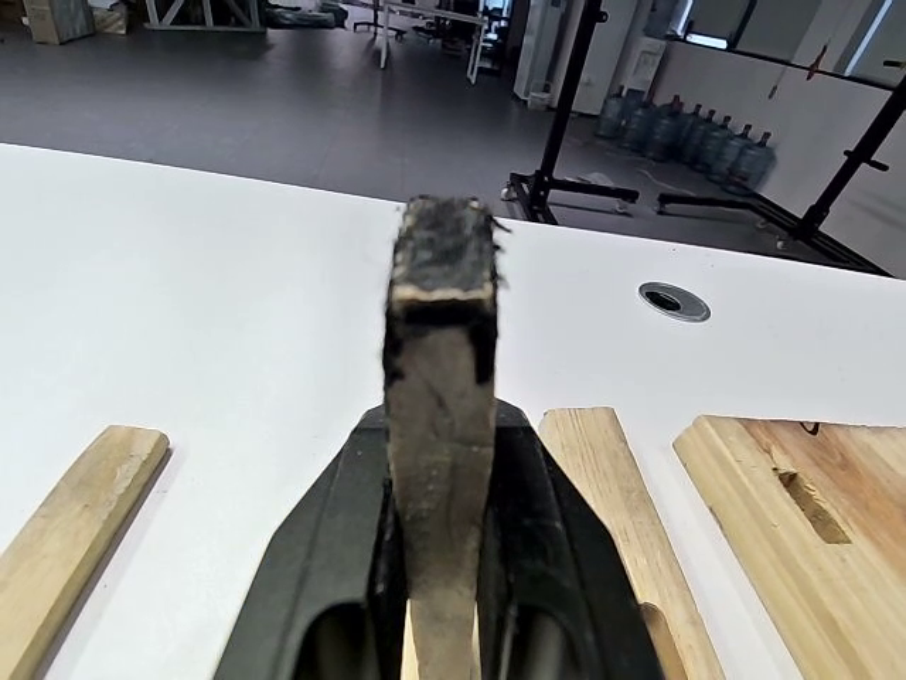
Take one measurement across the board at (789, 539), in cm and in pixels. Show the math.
Actual size ≈ 10.9 cm
Edges: (789, 422), (789, 652)
Apparent size = 652 - 422 = 230 px
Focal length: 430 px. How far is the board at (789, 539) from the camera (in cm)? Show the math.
Distance from the camera = focal length * actual size / apparent size = 430 * 10.9 / 230 = 20.4 cm
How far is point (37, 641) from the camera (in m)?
0.125
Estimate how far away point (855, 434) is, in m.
0.226
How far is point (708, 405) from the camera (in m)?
0.273
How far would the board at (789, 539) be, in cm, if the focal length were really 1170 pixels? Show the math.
Distance from the camera = focal length * actual size / apparent size = 1170 * 10.9 / 230 = 55.4 cm
